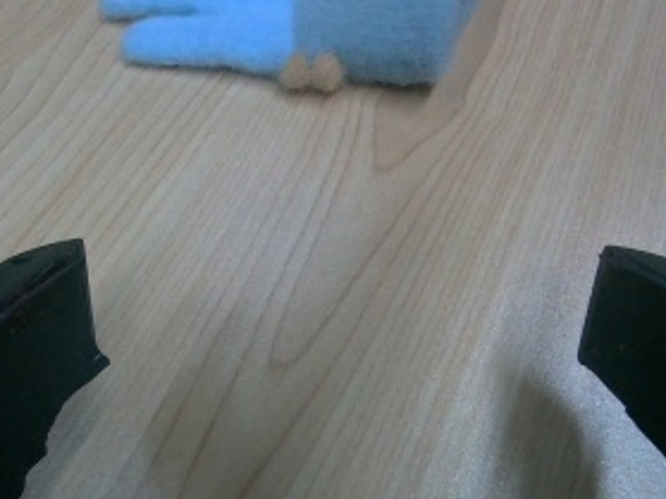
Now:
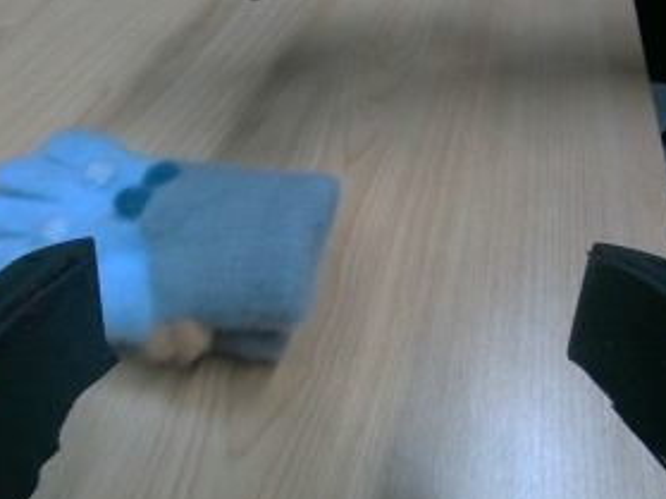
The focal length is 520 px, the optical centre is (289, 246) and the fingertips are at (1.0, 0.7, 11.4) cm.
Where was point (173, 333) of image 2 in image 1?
[310, 66]
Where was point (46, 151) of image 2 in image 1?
out of view
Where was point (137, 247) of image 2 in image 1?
out of view
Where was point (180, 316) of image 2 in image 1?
[319, 52]
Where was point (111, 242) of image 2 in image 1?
out of view
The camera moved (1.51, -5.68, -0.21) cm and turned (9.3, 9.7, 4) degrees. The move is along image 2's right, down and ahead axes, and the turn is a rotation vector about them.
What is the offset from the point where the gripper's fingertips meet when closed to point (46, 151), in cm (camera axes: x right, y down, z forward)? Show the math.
In image 1: out of view, so can't triangulate
Depth by eye ≈ 20.2 cm
Right of the camera = (x - centre x) × depth / focal length = (46 - 289) × 20.2 / 520 = -9.4 cm
Down from the camera = (y - centre y) × depth / focal length = (151 - 246) × 20.2 / 520 = -3.7 cm
Offset = (right, down, depth) - fingertips = (-9.4, -3.7, 20.2) - (1.0, 0.7, 11.4) = (-10.4, -4.4, 8.8) cm
If I closed now, would that point be between the fingertips? no
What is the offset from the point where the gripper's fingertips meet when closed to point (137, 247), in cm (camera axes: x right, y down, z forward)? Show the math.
In image 1: out of view, so can't triangulate
Depth by eye ≈ 17.0 cm
Right of the camera = (x - centre x) × depth / focal length = (137 - 289) × 17.0 / 520 = -5.0 cm
Down from the camera = (y - centre y) × depth / focal length = (247 - 246) × 17.0 / 520 = 0.0 cm
Offset = (right, down, depth) - fingertips = (-5.0, 0.0, 17.0) - (1.0, 0.7, 11.4) = (-6.0, -0.7, 5.6) cm
If I closed now, would that point be between the fingertips? no
